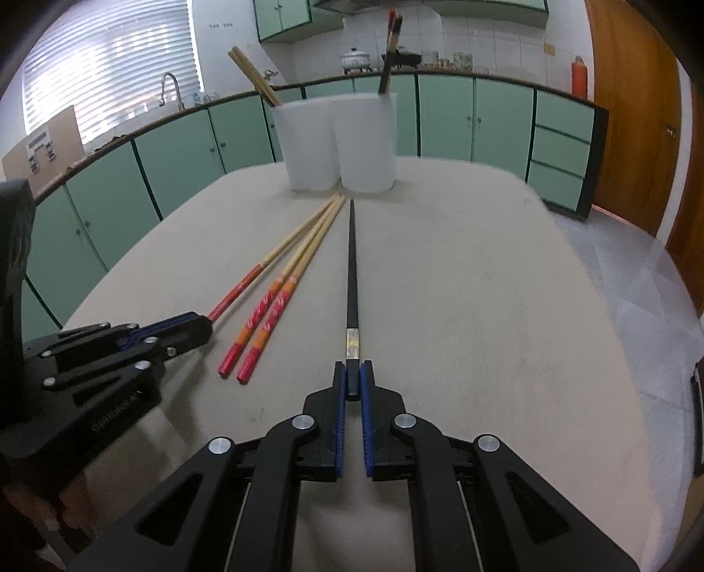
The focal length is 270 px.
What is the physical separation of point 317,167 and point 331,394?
0.300m

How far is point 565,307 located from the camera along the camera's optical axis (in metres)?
0.150

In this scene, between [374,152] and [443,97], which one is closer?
[374,152]

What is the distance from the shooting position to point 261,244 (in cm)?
24.8

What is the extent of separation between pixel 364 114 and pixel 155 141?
1459 millimetres

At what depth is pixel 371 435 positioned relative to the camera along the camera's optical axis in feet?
0.243

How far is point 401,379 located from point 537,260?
163 millimetres

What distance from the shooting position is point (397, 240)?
0.743 ft

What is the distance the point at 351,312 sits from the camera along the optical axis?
0.535 ft

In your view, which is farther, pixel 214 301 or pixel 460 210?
pixel 460 210

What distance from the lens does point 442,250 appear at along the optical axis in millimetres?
210

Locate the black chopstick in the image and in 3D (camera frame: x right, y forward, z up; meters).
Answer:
[352, 264], at (0.000, 0.199, 0.026)

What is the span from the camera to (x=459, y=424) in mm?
111

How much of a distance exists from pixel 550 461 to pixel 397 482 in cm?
7.7

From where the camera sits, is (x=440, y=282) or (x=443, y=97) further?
(x=443, y=97)

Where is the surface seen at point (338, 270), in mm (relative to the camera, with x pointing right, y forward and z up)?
(-10, 204, 22)

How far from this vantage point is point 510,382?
0.121m

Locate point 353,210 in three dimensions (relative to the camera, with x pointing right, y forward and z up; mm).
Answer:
(2, 272, 93)
